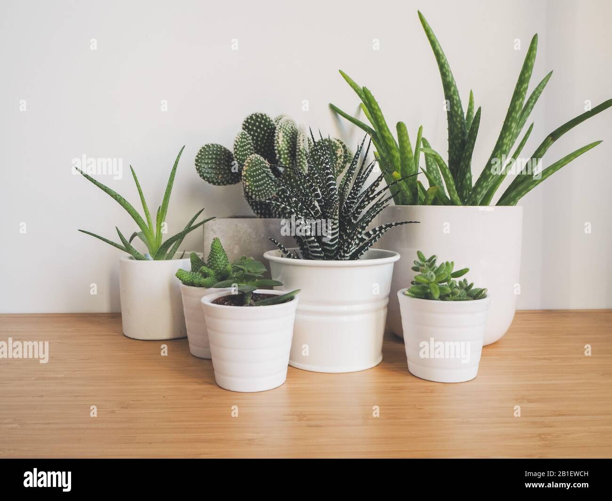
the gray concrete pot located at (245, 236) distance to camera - 57 centimeters
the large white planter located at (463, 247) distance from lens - 51 centimeters
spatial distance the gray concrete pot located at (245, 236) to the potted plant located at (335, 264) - 14 centimeters
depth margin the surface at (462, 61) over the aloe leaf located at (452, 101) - 10 centimeters
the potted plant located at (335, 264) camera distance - 46 centimeters
